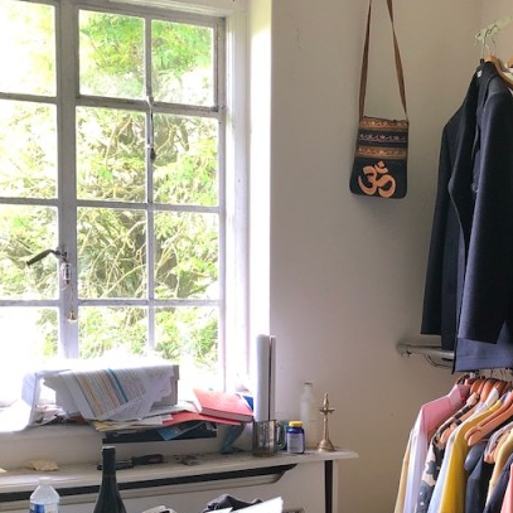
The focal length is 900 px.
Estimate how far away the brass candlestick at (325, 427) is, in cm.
277.7
